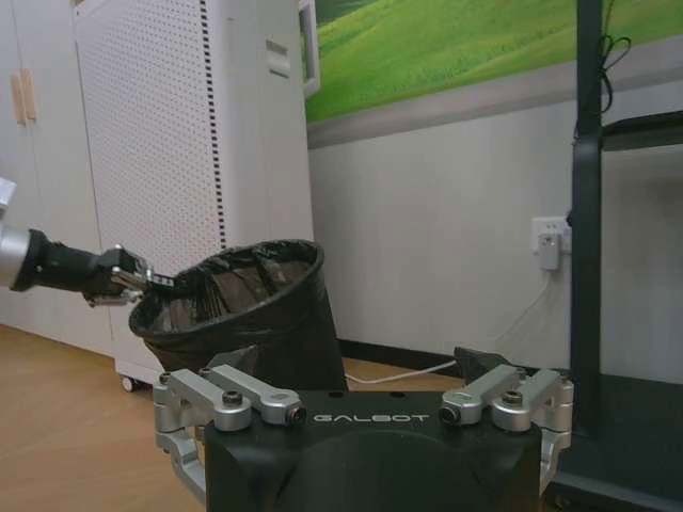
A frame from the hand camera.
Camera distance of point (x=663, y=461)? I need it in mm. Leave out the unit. 602
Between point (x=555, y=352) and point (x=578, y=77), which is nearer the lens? point (x=578, y=77)
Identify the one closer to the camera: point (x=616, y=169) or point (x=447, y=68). point (x=616, y=169)
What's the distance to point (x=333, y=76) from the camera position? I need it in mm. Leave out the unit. 1260
